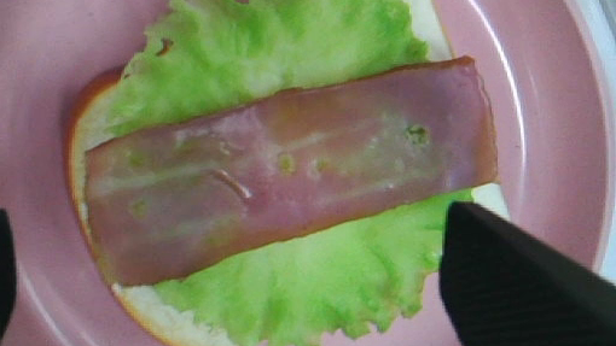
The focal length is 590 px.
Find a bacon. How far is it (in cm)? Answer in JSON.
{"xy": [290, 165], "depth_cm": 16.7}
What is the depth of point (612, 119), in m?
0.198
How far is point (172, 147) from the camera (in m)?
0.171
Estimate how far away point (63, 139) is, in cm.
19.1
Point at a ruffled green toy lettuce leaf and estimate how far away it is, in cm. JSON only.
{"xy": [220, 52], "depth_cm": 17.7}
